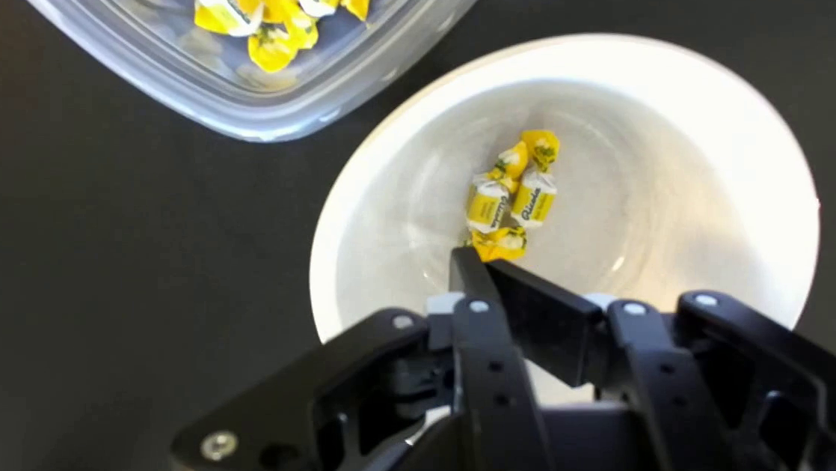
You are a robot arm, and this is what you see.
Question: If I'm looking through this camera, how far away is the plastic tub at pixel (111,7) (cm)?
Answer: 17.9 cm

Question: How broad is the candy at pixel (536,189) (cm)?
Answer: 1.5 cm

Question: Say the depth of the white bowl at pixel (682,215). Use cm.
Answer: 21.1 cm

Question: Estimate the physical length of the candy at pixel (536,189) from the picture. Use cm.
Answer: 2.3 cm

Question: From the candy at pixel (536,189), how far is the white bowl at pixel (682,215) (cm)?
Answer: 5.5 cm

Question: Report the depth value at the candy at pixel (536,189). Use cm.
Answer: 22.1 cm

